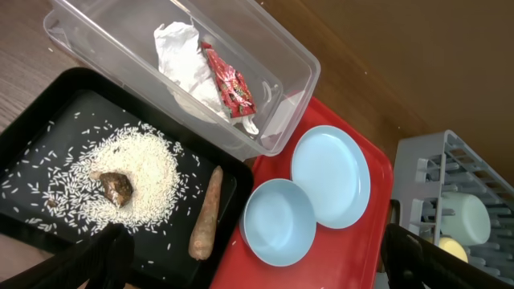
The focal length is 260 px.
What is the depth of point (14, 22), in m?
0.32
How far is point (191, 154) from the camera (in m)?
0.37
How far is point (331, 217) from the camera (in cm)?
45.9
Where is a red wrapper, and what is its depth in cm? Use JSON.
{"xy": [236, 95], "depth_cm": 39.7}
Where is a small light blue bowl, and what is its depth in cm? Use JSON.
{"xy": [277, 225], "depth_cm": 40.9}
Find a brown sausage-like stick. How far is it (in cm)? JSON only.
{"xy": [204, 231], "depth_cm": 33.0}
